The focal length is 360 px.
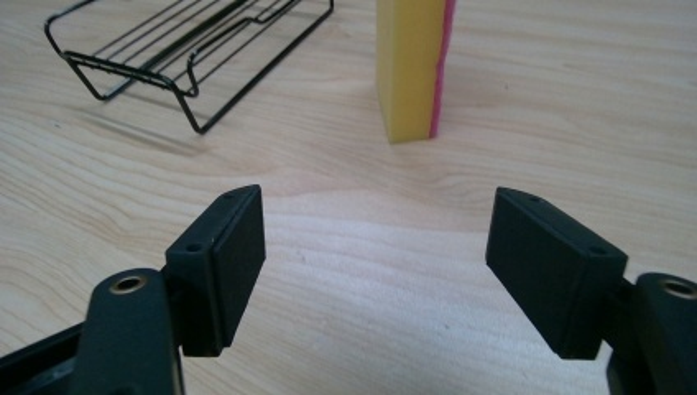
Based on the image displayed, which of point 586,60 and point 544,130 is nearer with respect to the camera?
point 544,130

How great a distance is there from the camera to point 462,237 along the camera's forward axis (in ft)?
0.596

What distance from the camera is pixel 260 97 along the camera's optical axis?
0.271 m

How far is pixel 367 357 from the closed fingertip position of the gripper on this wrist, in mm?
73

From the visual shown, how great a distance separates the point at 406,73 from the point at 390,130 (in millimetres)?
40

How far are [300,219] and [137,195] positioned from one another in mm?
108

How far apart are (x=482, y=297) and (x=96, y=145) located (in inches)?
10.70

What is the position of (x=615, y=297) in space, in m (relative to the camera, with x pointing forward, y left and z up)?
(0.068, -0.051, -0.019)

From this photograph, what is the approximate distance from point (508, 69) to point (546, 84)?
0.030m

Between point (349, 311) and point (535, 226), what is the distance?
4.07 inches

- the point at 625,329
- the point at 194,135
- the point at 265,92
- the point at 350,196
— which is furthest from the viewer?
the point at 265,92

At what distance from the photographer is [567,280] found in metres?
0.072

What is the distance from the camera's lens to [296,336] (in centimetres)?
15.9

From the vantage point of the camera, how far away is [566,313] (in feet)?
0.237

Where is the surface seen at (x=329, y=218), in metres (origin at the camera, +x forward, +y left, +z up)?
(0.196, 0.010, -0.011)

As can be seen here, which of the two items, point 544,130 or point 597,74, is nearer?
point 544,130

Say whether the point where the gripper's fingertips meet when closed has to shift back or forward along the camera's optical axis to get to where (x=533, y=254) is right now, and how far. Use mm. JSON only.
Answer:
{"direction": "back", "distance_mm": 31}

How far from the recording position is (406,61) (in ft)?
0.593

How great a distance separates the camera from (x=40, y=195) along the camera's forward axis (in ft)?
0.750

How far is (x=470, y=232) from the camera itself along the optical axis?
0.600ft

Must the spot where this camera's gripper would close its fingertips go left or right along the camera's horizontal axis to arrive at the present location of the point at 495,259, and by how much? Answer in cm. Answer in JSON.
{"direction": "right", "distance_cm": 3.1}

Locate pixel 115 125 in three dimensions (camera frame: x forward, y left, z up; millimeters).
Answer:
(267, 174, 54)

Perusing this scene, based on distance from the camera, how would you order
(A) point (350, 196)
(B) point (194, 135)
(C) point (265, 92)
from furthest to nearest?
(C) point (265, 92), (B) point (194, 135), (A) point (350, 196)

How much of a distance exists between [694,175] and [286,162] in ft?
0.750

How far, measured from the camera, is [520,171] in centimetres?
20.4

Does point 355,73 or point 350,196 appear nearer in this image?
point 350,196

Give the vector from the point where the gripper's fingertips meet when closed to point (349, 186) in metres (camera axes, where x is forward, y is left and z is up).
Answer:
(0.096, 0.008, 0.013)
